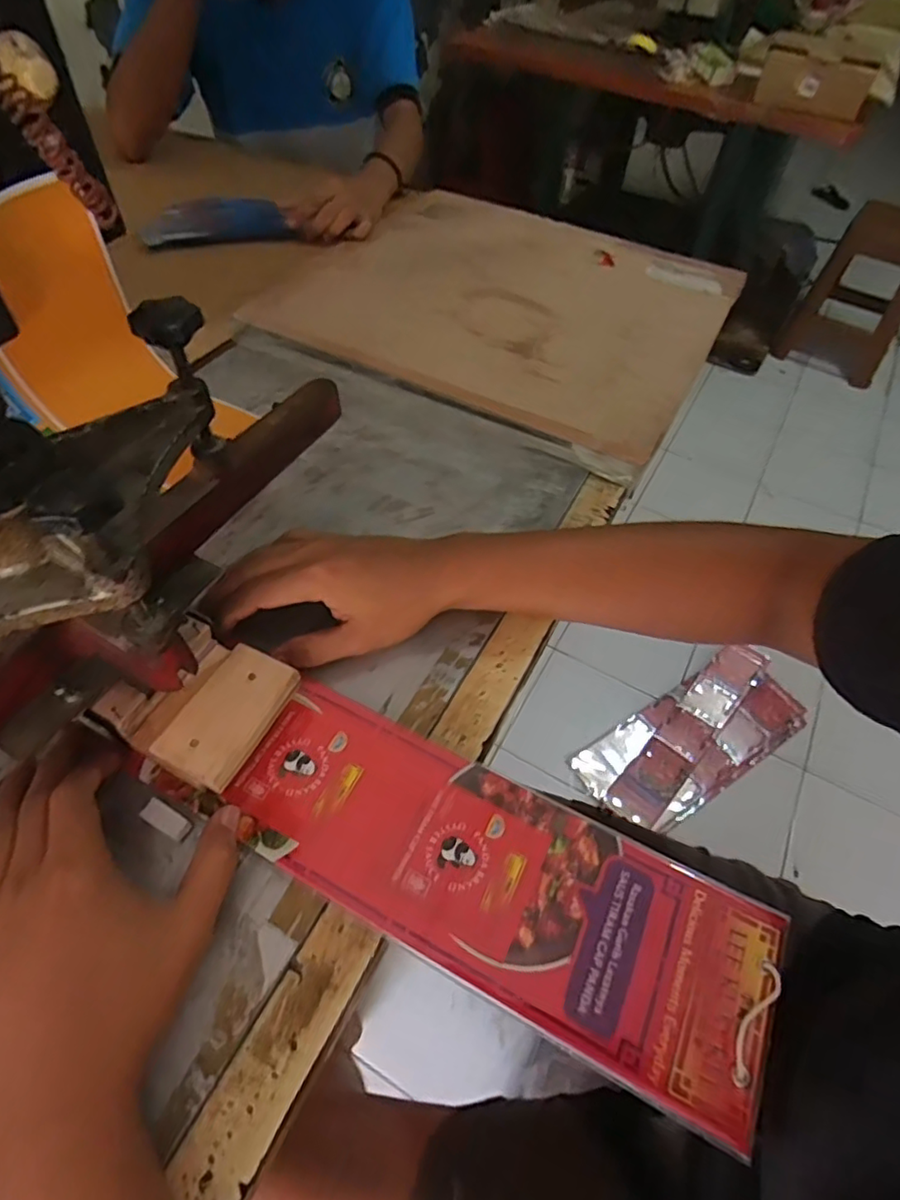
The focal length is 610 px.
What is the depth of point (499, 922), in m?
0.338
